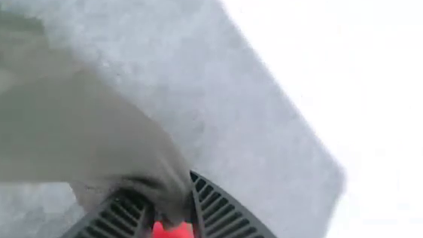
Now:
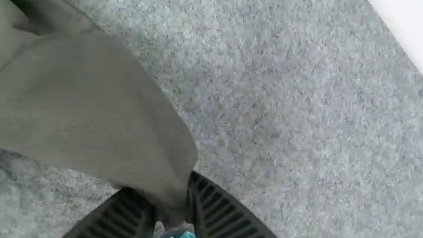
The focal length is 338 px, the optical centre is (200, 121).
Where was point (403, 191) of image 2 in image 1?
[283, 183]
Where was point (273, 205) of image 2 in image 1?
hidden
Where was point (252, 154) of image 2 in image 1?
[188, 147]
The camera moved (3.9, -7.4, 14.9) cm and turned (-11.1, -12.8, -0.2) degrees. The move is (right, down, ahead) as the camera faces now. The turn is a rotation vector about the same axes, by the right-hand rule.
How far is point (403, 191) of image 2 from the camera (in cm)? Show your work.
Same point in image 1: (283, 183)
Lens distortion: small
Corrected for the turn = (283, 183) rotated by (11.1, 12.8, 0.2) degrees = (367, 119)
Shift in y = 119 - 191 = -72 px
Pixels from centre = 119 - 121 = -2 px
Depth = (focal length * move down - pixels from centre * move ahead) / shift = (338 * (-7.4) - (-2) * 14.9) / (-72) = (-2501.2 - (-29.8)) / (-72) = -2471.4 / (-72) = 34.3 cm
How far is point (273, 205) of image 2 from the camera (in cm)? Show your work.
Same point in image 1: hidden, so can't triangulate
Depth by eye ≈ 27.2 cm
